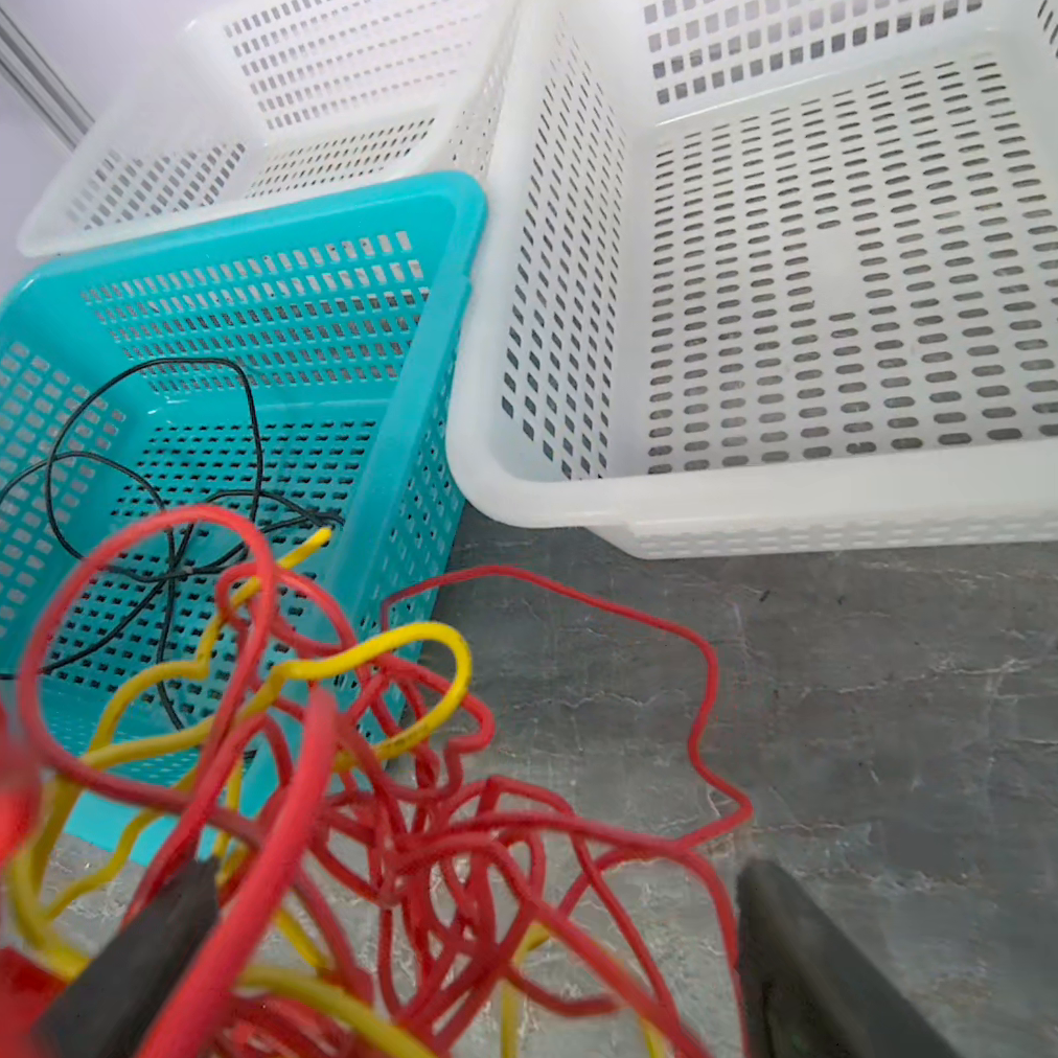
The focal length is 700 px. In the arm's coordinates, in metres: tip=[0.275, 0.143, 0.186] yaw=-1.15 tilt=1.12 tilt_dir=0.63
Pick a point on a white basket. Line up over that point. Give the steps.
White basket: at (942, 181)
Going straight down, the gripper lands at: (680, 970)
Gap right in the picture ~ 0.172 m
Gap up in the picture ~ 0.287 m
Picture right, in the arm's axes = (cos(yaw), sin(yaw)) = (cos(-1.15), sin(-1.15)) = (0.408, -0.913)
Picture up, in the arm's axes = (-sin(yaw), cos(yaw)) = (0.913, 0.408)
Move = gap right * picture right + gap up * picture up = 0.172 * (0.408, -0.913) + 0.287 * (0.913, 0.408) = (0.332, -0.040) m
Goal = tip + move = (0.275, 0.143) + (0.332, -0.040) = (0.607, 0.103) m
Length of the move = sqrt(0.332**2 + (-0.040)**2) = 0.334 m
Lined up to begin with (within 0.02 m)? 0.334 >= 0.02, so no
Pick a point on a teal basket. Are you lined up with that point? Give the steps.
Teal basket: at (322, 291)
Going straight down, the gripper lands at: (680, 970)
Gap right in the picture ~ -0.121 m
Gap up in the picture ~ 0.280 m
Picture right, in the arm's axes = (cos(yaw), sin(yaw)) = (cos(-1.15), sin(-1.15)) = (0.408, -0.913)
Picture up, in the arm's axes = (-sin(yaw), cos(yaw)) = (0.913, 0.408)
Move = gap right * picture right + gap up * picture up = -0.121 * (0.408, -0.913) + 0.280 * (0.913, 0.408) = (0.206, 0.225) m
Goal = tip + move = (0.275, 0.143) + (0.206, 0.225) = (0.481, 0.368) m
Length of the move = sqrt(0.206**2 + 0.225**2) = 0.305 m
Lined up (within 0.02 m)? 0.305 >= 0.02, so no
